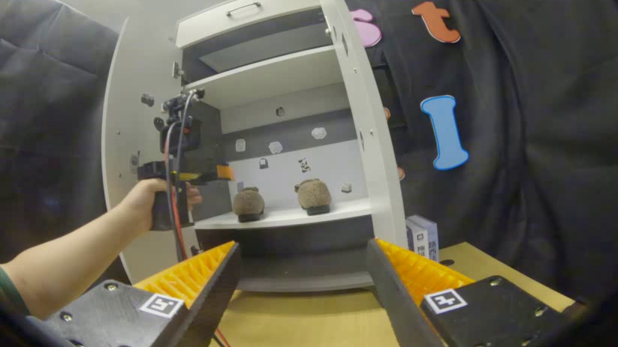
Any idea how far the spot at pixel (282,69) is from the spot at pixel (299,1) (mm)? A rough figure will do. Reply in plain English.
As the crow flies, the spot at pixel (282,69) to the spot at pixel (299,1) is 255 mm.
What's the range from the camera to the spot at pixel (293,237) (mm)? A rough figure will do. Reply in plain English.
The depth at the spot at pixel (293,237) is 825 mm.
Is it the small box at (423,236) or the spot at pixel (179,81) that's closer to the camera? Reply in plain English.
Between the spot at pixel (179,81) and the small box at (423,236), the nearer to the camera turns out to be the small box at (423,236).
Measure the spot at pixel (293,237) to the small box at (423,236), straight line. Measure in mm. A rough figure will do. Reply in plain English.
Between the spot at pixel (293,237) and the small box at (423,236), the distance is 457 mm.
